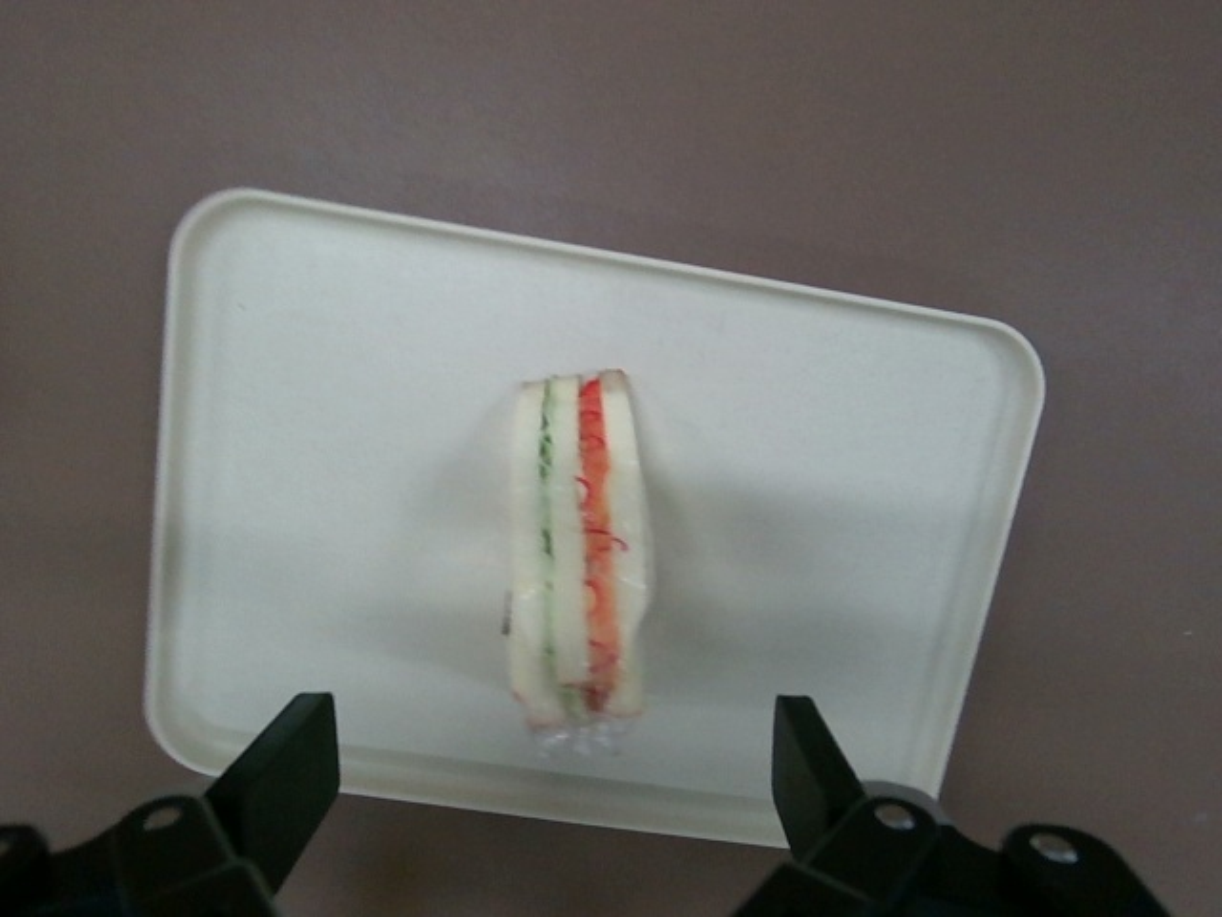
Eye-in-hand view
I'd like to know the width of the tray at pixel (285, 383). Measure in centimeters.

27.0 centimeters

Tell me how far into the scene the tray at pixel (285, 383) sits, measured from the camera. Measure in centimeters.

32.5 centimeters

